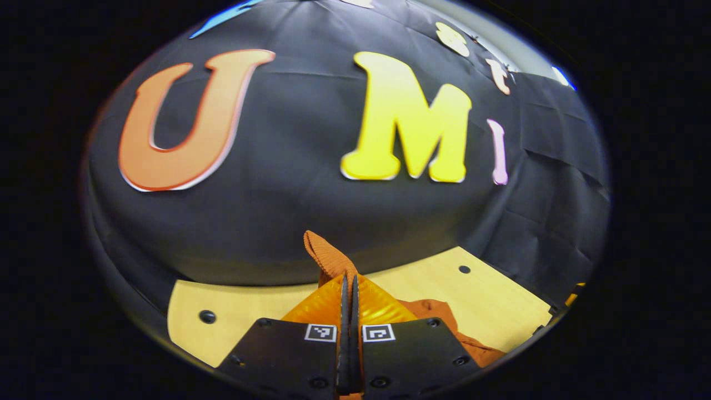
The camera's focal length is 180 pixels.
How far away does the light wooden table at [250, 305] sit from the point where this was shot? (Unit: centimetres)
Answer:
about 31.2 centimetres
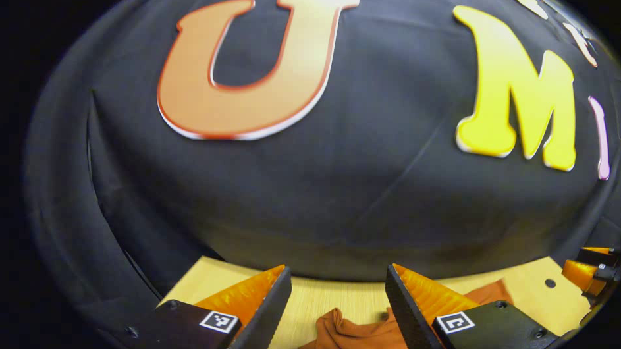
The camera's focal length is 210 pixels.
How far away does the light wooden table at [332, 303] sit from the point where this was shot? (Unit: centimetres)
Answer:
about 24.3 centimetres
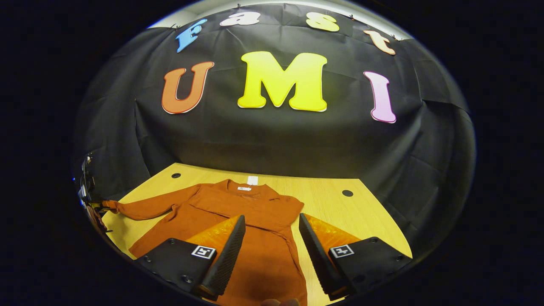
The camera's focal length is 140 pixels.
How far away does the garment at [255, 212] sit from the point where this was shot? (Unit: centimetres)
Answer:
about 40.5 centimetres
